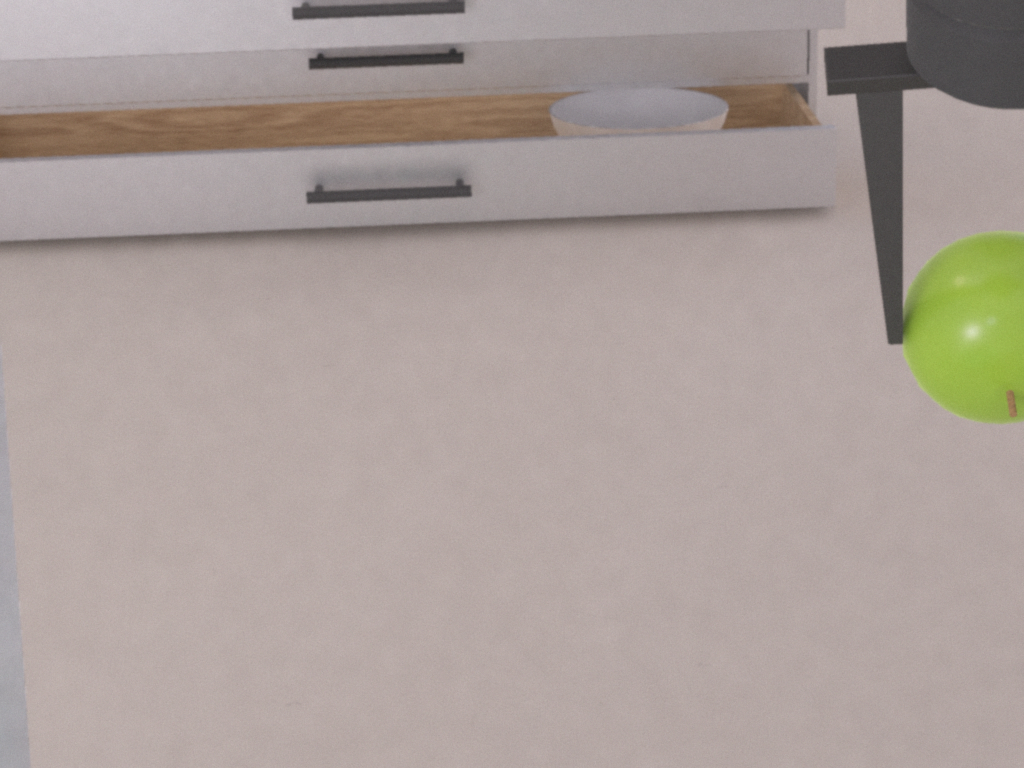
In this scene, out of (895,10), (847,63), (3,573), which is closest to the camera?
(3,573)

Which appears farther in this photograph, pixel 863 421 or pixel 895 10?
pixel 895 10

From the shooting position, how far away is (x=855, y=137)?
7.602 ft

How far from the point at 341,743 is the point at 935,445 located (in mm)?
543

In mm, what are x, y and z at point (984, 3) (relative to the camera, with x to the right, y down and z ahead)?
(132, -106, 618)

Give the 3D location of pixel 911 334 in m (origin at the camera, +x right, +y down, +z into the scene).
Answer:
(0.135, -0.017, 0.747)

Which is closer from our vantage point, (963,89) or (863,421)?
(963,89)

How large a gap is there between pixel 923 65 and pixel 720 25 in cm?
131.7

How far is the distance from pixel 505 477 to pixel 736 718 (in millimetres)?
359

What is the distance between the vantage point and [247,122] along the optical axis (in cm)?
225.4

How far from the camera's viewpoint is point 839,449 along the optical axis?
151.8 centimetres

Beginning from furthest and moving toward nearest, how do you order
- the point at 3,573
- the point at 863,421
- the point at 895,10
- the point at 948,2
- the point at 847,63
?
the point at 895,10 → the point at 863,421 → the point at 847,63 → the point at 948,2 → the point at 3,573

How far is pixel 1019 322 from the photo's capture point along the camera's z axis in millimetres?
723

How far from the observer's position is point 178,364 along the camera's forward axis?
1.72m

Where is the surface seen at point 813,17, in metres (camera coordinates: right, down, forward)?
(0.266, -0.323, 1.951)

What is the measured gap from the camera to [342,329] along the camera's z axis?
1788 mm

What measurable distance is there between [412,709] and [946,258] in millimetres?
538

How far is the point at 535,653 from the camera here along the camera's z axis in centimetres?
125.0

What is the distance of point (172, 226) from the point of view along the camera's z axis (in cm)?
202.3

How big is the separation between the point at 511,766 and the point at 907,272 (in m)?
0.87

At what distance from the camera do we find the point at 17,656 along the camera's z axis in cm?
56.7

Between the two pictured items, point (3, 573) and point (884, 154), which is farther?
point (884, 154)

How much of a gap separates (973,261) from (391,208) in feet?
4.34
